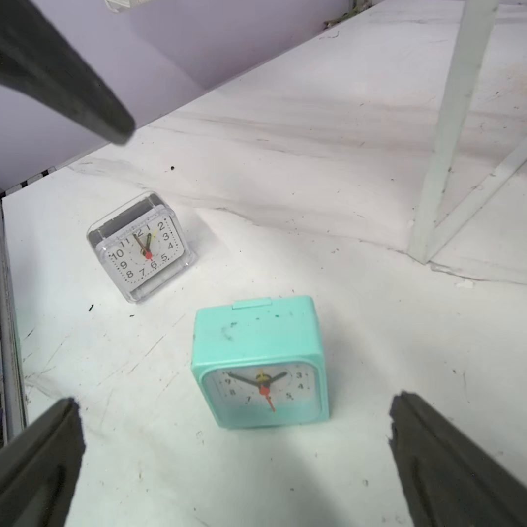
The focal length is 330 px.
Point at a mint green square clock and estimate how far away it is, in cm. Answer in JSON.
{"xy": [257, 368], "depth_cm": 14.6}
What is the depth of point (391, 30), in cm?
50.0
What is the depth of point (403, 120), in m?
0.342
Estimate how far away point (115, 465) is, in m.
0.183
